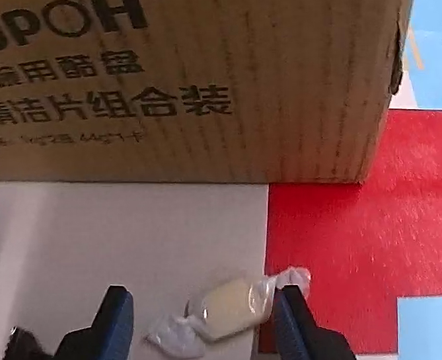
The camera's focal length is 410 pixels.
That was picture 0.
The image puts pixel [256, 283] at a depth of 0.131 m.
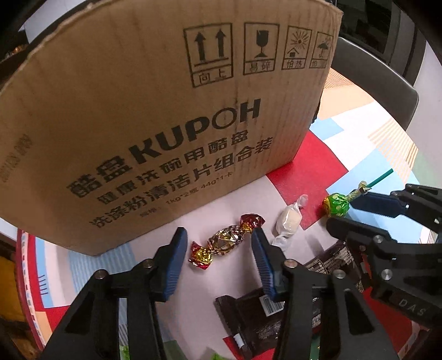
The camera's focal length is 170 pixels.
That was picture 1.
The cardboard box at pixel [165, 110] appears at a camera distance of 0.057 m.
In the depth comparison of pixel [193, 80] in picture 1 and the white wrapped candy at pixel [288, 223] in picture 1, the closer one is pixel [193, 80] in picture 1.
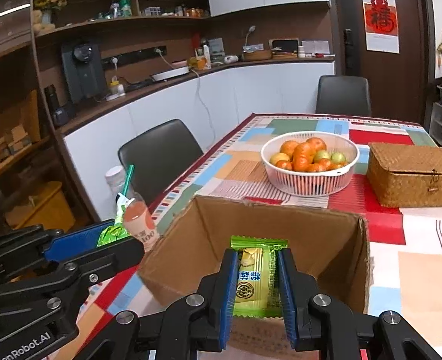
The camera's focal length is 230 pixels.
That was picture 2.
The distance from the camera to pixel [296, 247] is 0.303 m.
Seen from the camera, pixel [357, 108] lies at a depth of 1.353 m.
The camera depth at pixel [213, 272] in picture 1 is 0.123 m.
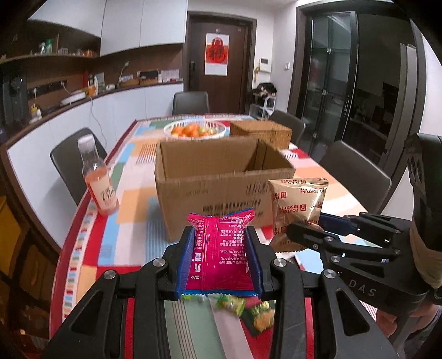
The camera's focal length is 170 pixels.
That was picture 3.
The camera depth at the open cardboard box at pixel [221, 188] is 0.254 m.
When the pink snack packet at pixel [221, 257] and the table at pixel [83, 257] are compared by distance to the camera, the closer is the pink snack packet.
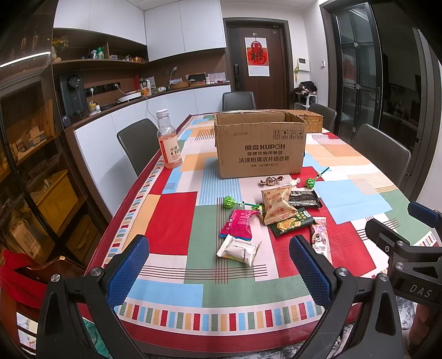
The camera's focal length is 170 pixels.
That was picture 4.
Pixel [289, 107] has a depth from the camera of 2.301 m.
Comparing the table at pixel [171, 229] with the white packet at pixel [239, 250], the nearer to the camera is the white packet.
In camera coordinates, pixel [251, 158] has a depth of 0.420 m.
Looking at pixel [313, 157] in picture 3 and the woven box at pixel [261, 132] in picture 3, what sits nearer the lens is the woven box at pixel [261, 132] in picture 3.
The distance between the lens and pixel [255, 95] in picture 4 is 2.350 m.
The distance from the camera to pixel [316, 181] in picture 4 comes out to 0.412 m.
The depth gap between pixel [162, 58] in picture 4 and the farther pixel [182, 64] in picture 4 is 0.280 m.
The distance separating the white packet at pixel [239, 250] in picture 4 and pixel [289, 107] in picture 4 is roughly 2.688 m.
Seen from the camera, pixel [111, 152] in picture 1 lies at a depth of 0.058 m.
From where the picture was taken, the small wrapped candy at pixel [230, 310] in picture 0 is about 0.126 m away.
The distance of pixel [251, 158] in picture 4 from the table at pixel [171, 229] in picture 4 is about 0.255 m.
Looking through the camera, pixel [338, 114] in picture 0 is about 0.114 m away.
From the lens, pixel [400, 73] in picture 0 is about 0.096 m away.
